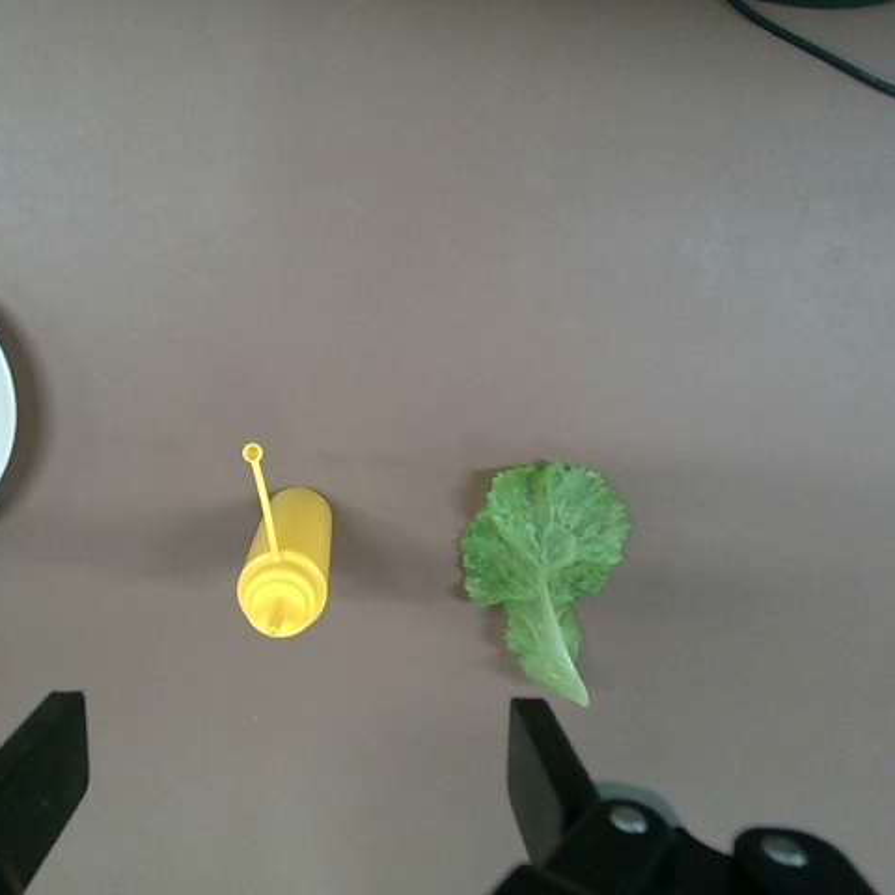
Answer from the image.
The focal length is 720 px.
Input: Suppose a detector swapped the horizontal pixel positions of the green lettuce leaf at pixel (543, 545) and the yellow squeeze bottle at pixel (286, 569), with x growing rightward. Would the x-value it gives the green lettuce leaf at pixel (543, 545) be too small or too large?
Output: too small
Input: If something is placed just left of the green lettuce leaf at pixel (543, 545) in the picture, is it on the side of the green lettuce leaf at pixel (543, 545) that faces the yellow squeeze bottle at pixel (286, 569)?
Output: yes
